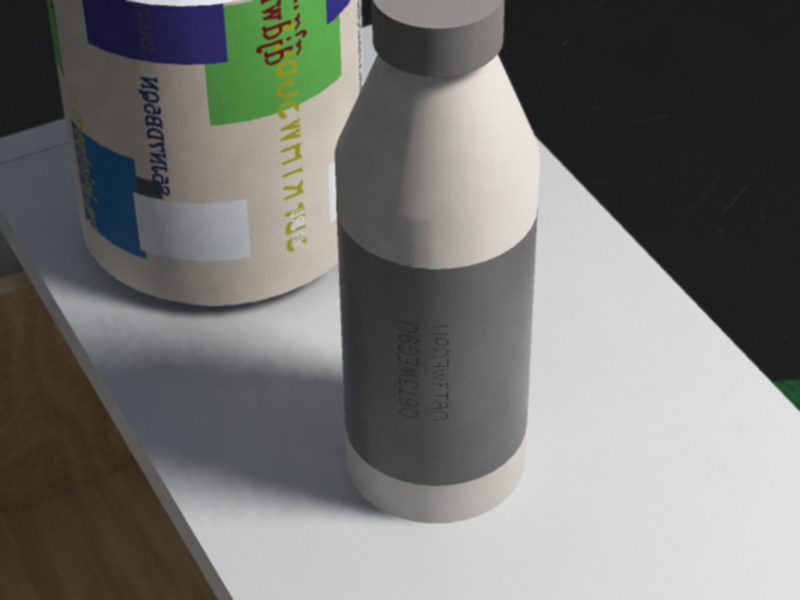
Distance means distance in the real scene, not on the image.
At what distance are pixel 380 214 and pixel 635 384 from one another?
0.135 meters

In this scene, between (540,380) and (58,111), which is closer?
(540,380)

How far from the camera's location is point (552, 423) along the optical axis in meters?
0.550

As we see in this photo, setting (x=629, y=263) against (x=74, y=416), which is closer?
(x=629, y=263)

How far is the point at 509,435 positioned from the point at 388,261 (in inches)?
2.88

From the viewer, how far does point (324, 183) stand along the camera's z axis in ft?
1.864

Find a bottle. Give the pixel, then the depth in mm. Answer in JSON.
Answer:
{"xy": [436, 264], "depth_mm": 461}

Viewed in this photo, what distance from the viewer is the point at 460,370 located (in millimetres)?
486

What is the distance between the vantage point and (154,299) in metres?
0.591

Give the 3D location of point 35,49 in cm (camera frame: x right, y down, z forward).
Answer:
(-22.8, -15.6, 122.0)

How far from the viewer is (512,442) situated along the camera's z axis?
0.517m

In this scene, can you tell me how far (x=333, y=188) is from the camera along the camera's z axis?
1.882 feet

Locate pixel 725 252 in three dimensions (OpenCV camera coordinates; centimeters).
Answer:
(17.8, -2.6, 107.0)

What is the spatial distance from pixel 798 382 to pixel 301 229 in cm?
43.0

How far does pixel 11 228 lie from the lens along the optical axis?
2.027ft

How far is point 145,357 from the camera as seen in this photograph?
0.572 meters

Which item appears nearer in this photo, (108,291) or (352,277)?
(352,277)

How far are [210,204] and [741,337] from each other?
52.2 centimetres
